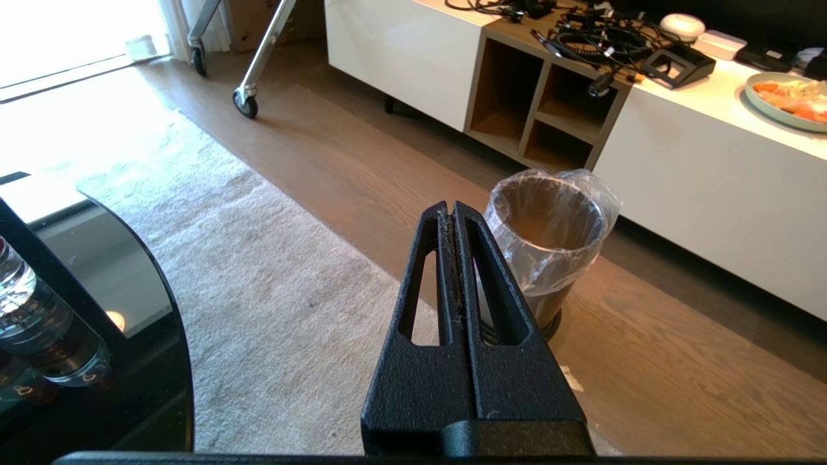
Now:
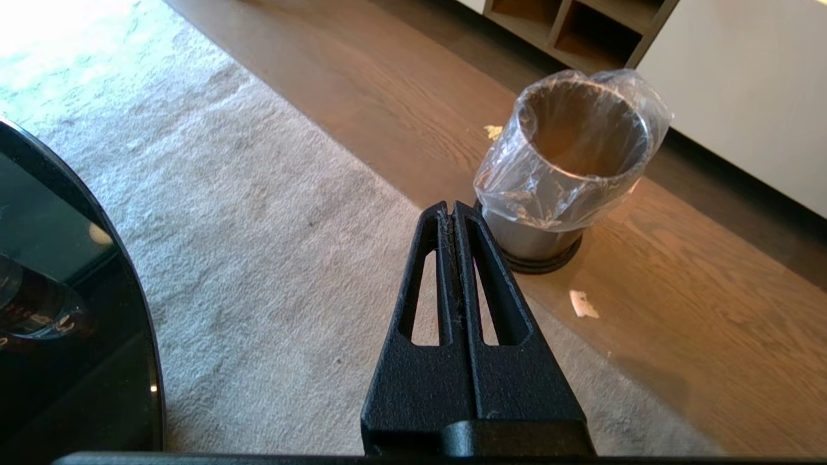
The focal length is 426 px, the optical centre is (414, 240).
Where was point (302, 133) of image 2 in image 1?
[306, 227]
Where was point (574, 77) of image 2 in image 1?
[537, 174]
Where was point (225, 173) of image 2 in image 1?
[235, 260]
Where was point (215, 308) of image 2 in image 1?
[216, 383]
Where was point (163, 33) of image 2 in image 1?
[190, 147]
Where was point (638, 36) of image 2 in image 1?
[590, 146]
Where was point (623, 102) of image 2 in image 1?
[579, 193]
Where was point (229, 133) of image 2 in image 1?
[241, 227]
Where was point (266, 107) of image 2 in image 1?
[275, 205]
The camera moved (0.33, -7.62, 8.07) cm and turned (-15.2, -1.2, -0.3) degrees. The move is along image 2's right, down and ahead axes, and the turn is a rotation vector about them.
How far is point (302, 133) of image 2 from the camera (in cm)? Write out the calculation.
Same point in image 1: (306, 227)
Lens distortion: small
With the camera's turn undone = (306, 227) rotated by (15.2, 1.2, 0.3) degrees = (311, 110)
Parallax in y = 110 - 133 = -23 px
Pixels from centre = 110 - 240 = -130 px
Depth = (focal length · move down - pixels from centre · move ahead) / parallax = (426 · (-7.62) - (-130) · 8.07) / (-23) = (-3246.12 - (-1049.1)) / (-23) = -2197.02 / (-23) = 95.5 cm
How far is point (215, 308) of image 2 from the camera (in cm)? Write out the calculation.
Same point in image 1: (216, 383)
Lens distortion: small
With the camera's turn undone = (216, 383) rotated by (15.2, 1.2, 0.3) degrees = (236, 263)
Parallax in y = 263 - 308 = -45 px
Pixels from centre = 263 - 240 = 23 px
Depth = (focal length · move down - pixels from centre · move ahead) / parallax = (426 · (-7.62) - 23 · 8.07) / (-45) = (-3246.12 - 185.61) / (-45) = -3431.73 / (-45) = 76.3 cm
